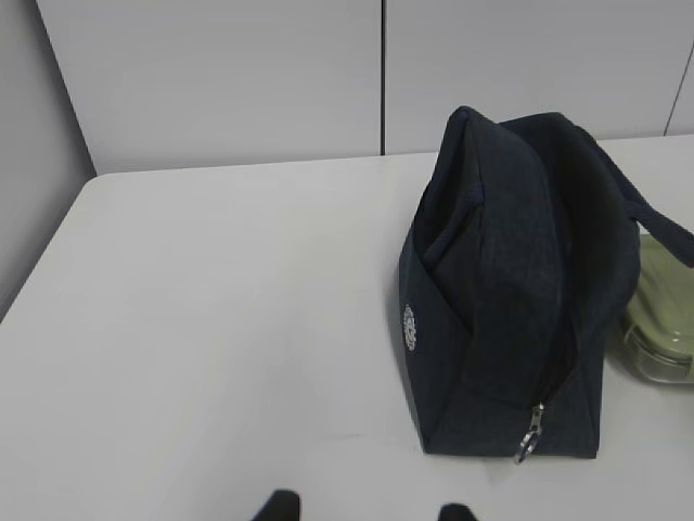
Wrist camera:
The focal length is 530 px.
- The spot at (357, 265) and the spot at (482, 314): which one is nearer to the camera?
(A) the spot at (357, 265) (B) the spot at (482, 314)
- B
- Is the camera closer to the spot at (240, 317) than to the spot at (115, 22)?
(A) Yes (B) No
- A
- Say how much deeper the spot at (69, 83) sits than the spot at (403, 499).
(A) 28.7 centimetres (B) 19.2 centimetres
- A
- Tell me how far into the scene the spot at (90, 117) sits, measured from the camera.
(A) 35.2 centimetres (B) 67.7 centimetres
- B
